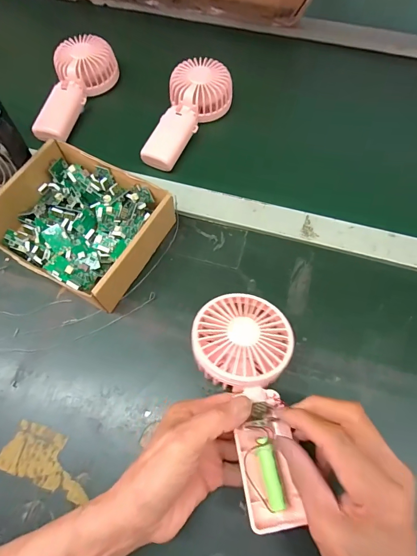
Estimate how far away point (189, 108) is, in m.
0.443
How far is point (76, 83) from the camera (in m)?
0.462
